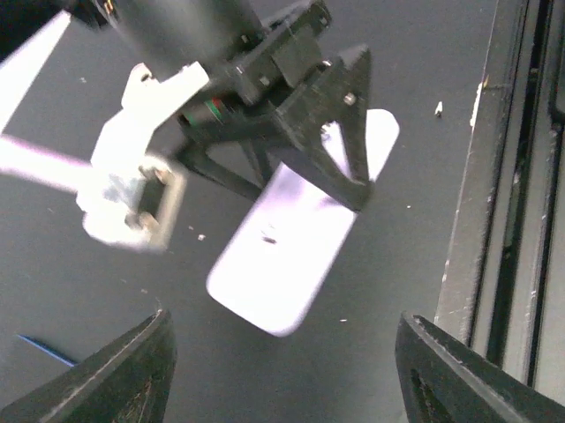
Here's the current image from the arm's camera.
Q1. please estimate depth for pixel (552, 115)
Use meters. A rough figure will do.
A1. It's roughly 0.27m from the lens.

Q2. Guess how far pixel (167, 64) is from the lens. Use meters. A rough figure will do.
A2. About 0.14m from the camera.

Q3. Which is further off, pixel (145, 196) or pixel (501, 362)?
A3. Pixel (501, 362) is deeper.

